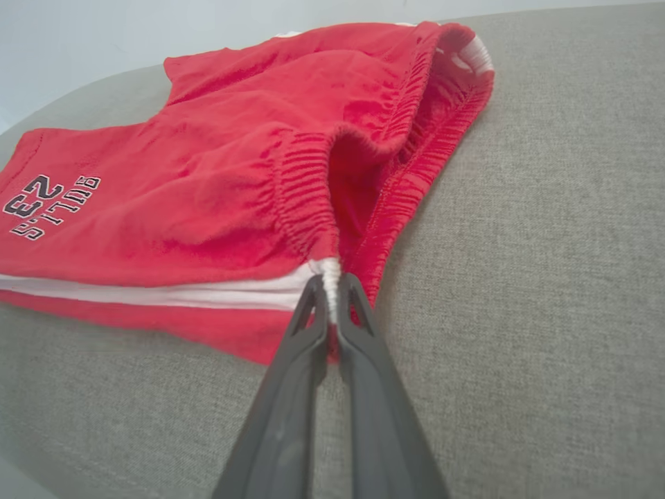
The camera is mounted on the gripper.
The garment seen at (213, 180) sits 15.2 cm from the camera.
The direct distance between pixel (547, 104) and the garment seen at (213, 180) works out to 18.4 cm.
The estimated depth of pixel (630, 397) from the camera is 9.5 cm.
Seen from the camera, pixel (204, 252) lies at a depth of 15.4 cm.
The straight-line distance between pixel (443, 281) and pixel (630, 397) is 6.9 cm.
